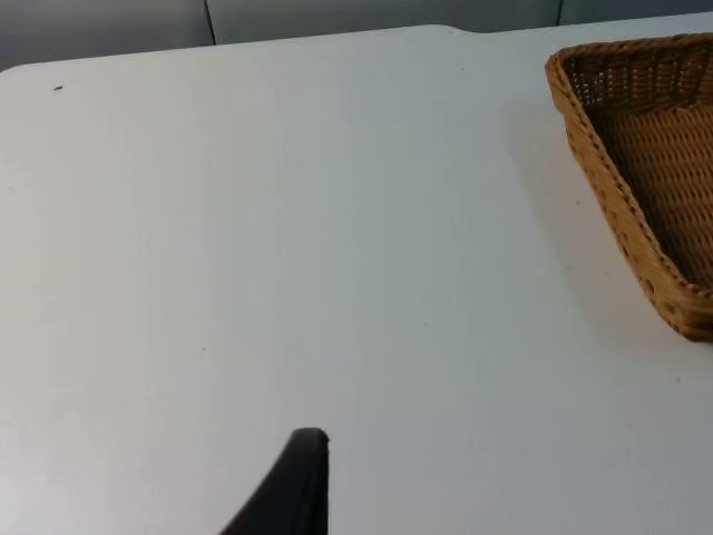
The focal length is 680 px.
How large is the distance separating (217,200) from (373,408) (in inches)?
9.63

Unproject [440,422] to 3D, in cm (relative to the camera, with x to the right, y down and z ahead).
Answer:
(5.1, 9.1, 43.7)

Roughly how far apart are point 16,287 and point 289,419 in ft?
0.819

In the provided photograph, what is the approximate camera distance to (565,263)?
0.521 metres

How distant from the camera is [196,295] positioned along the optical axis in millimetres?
516

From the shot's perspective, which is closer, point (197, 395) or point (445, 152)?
point (197, 395)

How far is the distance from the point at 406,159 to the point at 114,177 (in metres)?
0.260

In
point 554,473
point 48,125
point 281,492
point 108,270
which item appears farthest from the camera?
point 48,125

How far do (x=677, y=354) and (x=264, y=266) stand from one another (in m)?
0.302

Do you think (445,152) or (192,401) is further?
(445,152)

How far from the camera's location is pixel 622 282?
507mm

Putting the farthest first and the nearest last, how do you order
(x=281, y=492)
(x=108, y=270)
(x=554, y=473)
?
(x=108, y=270)
(x=554, y=473)
(x=281, y=492)

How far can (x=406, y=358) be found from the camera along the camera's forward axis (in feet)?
1.544

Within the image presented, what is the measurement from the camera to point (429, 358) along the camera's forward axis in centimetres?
47.0

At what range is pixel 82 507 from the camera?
41.2cm

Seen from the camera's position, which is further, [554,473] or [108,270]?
[108,270]

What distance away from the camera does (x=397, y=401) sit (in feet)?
1.472

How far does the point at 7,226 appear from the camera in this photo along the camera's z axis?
0.575 meters

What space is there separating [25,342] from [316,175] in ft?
0.876

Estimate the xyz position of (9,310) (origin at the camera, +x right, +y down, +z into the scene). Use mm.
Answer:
(-262, 23, 515)

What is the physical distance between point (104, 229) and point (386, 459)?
31.0cm

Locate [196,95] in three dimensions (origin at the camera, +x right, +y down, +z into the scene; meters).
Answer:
(-0.165, -0.186, 0.692)

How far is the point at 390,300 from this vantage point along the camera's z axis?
1.658ft
